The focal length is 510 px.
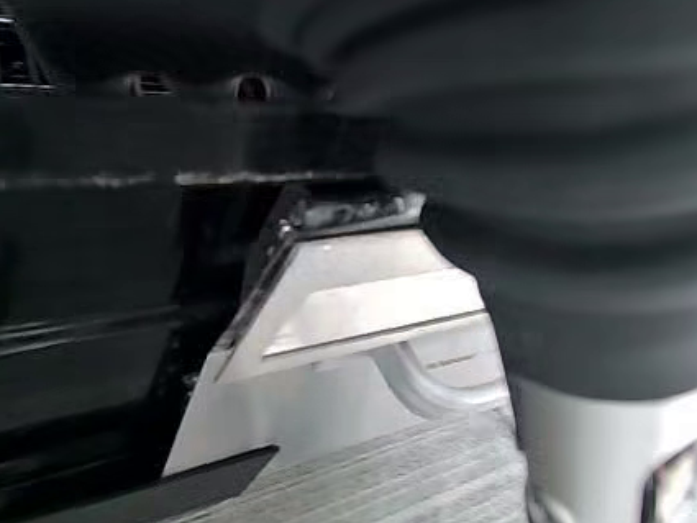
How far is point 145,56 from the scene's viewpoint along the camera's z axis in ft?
0.221

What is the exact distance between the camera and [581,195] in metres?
0.054

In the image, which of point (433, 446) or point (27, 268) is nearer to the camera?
point (27, 268)

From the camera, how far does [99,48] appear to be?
0.218 ft

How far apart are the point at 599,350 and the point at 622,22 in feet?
0.115

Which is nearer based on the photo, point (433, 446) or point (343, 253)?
point (343, 253)

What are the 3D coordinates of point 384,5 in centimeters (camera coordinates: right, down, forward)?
(0.3, -2.6, 5.5)

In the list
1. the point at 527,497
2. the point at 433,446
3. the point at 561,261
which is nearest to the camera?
the point at 561,261

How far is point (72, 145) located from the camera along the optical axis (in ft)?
0.217

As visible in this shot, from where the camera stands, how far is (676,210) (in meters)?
0.052

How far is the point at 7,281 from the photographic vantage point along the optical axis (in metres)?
0.080

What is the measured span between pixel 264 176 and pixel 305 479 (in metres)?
0.595

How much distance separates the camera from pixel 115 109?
0.218 feet

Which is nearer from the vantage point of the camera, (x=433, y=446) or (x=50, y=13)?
(x=50, y=13)

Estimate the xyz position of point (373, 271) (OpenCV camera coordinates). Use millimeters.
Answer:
(4, 2, 100)

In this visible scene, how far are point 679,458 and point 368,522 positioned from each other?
605 millimetres

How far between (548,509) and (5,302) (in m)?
0.096

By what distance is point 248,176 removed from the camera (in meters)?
0.074

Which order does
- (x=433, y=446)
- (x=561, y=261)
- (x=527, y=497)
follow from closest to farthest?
1. (x=561, y=261)
2. (x=527, y=497)
3. (x=433, y=446)

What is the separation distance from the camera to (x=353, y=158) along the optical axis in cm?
7.7

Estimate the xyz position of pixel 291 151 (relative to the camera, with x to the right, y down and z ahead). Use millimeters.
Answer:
(-8, -16, 74)

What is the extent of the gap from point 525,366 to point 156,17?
6.5cm
